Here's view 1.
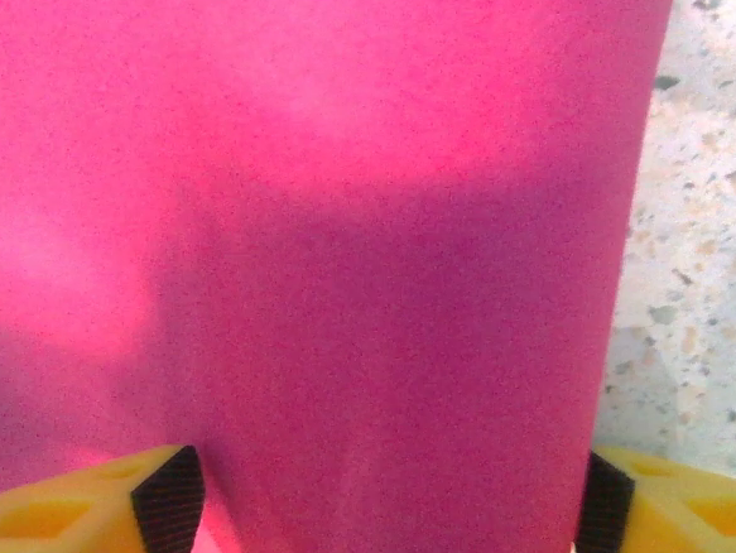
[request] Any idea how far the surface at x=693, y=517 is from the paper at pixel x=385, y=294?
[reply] 5.5 centimeters
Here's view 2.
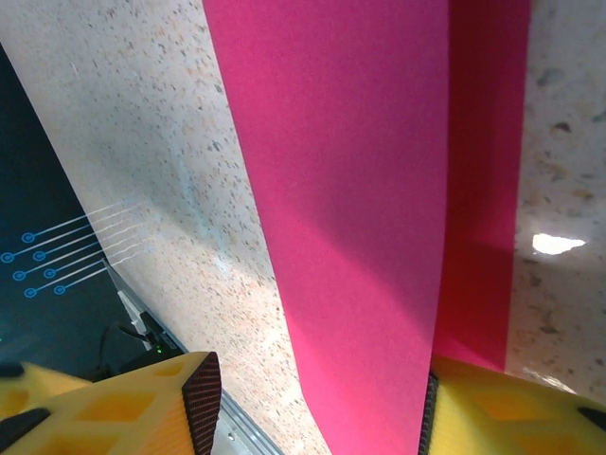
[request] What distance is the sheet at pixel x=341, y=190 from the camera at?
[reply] 10.2 centimeters
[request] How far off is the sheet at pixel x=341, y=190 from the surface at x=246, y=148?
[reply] 4.8 centimeters
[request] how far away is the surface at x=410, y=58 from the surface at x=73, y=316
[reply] 80.2 centimeters
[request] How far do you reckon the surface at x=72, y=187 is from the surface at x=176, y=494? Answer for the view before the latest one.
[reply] 6.3 centimeters
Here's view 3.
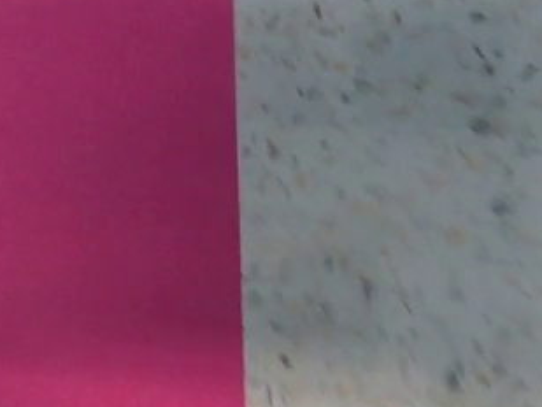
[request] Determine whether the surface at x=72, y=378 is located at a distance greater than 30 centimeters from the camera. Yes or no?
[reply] no
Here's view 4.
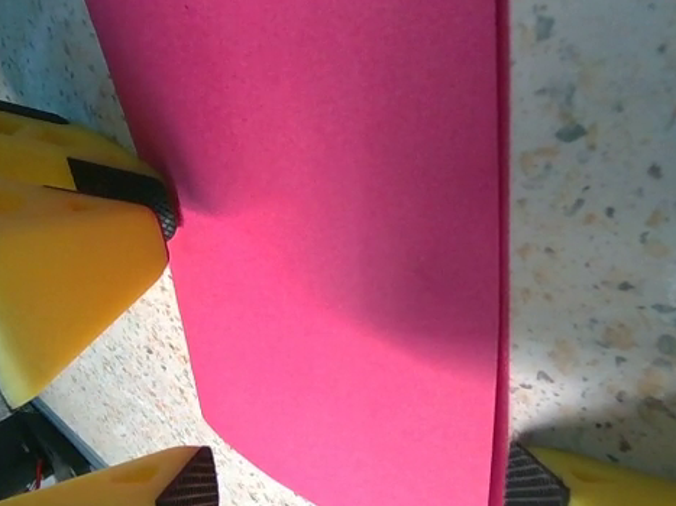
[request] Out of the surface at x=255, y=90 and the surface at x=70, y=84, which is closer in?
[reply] the surface at x=255, y=90
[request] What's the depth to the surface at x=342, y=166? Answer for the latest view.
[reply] 9.0 centimeters
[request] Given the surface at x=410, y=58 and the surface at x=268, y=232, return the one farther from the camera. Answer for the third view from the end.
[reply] the surface at x=268, y=232
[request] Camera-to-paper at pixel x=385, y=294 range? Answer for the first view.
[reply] 9.0 centimeters
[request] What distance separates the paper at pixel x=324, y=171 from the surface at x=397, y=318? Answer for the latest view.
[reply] 2.8 centimeters
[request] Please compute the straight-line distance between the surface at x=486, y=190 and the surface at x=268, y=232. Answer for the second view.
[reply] 9.1 centimeters
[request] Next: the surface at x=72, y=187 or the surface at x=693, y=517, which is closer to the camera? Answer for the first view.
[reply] the surface at x=693, y=517
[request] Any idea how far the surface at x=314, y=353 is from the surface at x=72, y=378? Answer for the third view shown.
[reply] 5.4 centimeters
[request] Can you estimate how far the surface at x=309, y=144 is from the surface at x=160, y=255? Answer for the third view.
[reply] 4.0 centimeters
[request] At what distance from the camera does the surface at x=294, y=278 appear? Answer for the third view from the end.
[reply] 14.7 centimeters
